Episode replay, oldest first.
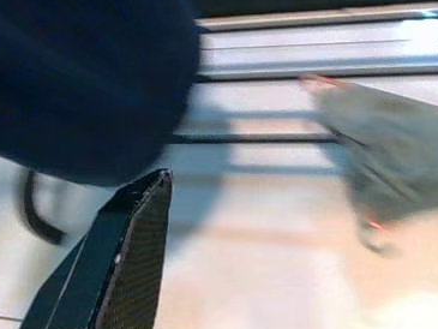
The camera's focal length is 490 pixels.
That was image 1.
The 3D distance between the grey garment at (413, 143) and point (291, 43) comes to 0.335 metres.
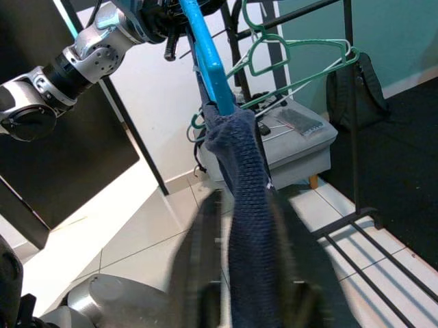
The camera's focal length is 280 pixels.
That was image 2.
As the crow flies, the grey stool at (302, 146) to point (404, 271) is 0.508 metres.
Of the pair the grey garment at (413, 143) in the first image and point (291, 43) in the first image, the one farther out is point (291, 43) in the first image.
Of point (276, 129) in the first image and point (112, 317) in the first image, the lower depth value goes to point (112, 317) in the first image.
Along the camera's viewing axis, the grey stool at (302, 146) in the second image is 1.047 metres out.
